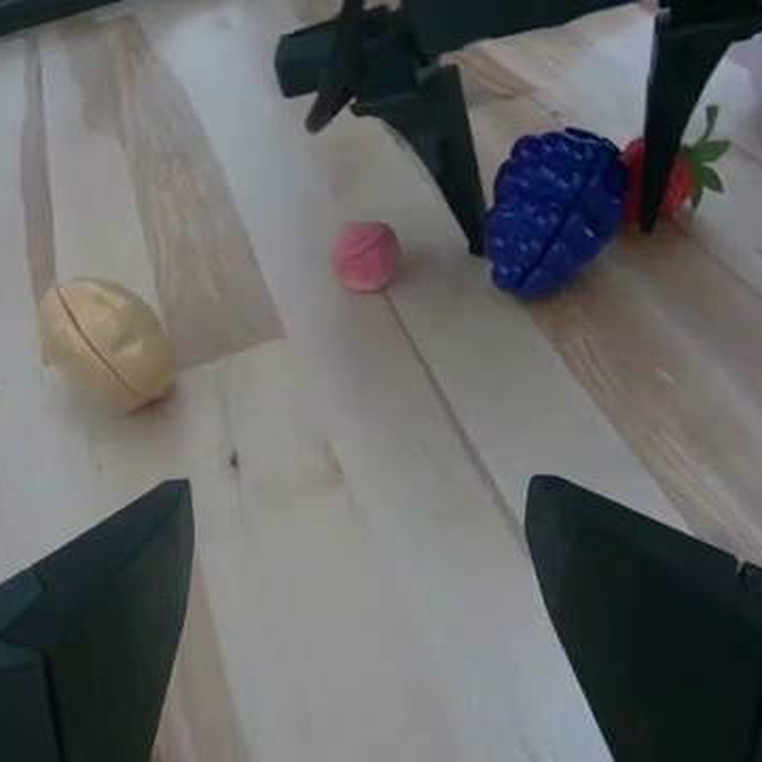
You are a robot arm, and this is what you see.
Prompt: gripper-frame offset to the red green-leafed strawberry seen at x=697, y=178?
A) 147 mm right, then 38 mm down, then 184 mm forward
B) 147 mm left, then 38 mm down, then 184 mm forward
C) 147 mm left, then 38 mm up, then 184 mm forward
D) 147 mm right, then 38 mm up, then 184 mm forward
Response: D)

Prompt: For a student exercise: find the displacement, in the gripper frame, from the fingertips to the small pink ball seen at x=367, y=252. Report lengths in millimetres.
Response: 17 mm right, then 9 mm up, then 177 mm forward

